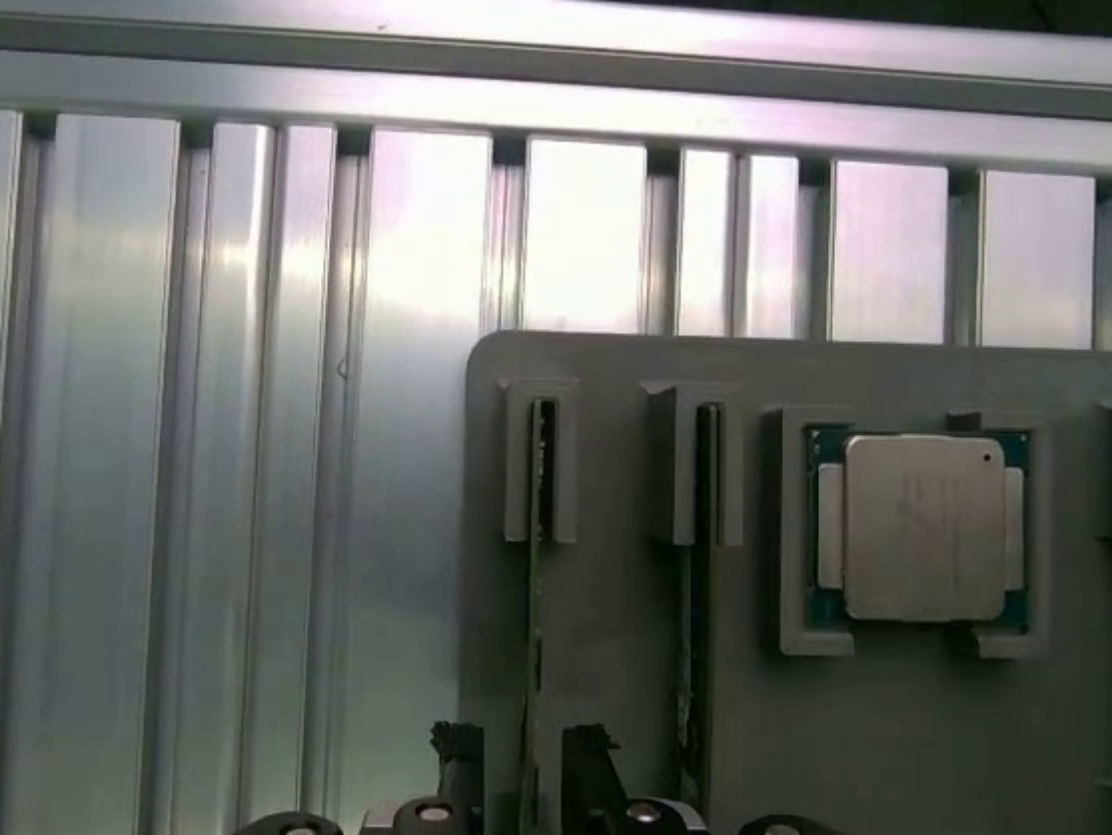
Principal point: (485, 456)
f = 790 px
Give the square silver processor's coordinates in the camera frame, in mm, with axes x right, y down, z forward.

(100, 12, 178)

